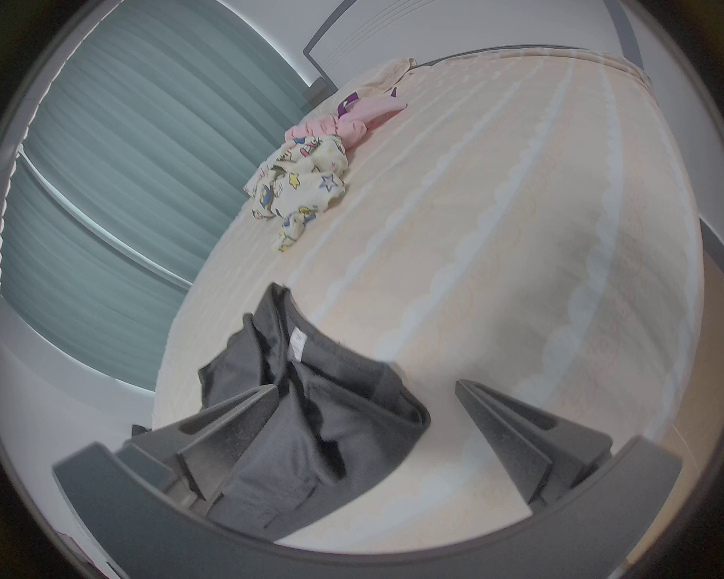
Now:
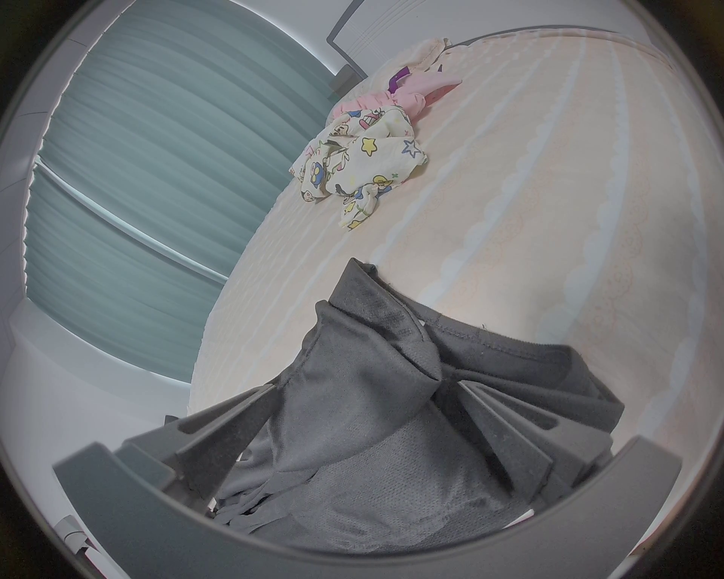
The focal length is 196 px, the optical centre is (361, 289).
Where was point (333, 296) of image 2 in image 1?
[255, 312]
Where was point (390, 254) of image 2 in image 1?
[300, 278]
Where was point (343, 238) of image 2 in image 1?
[276, 258]
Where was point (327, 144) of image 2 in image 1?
[273, 169]
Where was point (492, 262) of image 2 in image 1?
[359, 290]
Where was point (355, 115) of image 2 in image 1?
[300, 142]
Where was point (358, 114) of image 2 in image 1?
[302, 141]
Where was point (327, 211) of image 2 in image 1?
[271, 230]
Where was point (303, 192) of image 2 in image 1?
[254, 211]
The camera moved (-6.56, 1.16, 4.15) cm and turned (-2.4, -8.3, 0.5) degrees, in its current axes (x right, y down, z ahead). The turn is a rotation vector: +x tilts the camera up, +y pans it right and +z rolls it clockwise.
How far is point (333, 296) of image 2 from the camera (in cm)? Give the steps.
In image 1: (255, 312)
Lens distortion: too large to triangulate
Estimated depth ≈ 18.8 cm
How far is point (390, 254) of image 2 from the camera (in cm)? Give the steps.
In image 1: (300, 278)
Lens distortion: small
With the camera's turn undone = (300, 278) rotated by (2.4, 8.3, -0.5) degrees = (330, 271)
Shift in x = 330 - 390 = -60 px
Pixels from centre = 330 - 361 = -31 px
Depth = (focal length × move right - pixels from centre × move ahead) / shift = (196 × (-6.56) - (-31) × 4.15) / (-60) = (-1285.76 - (-128.65)) / (-60) = -1157.11 / (-60) = 19.3 cm
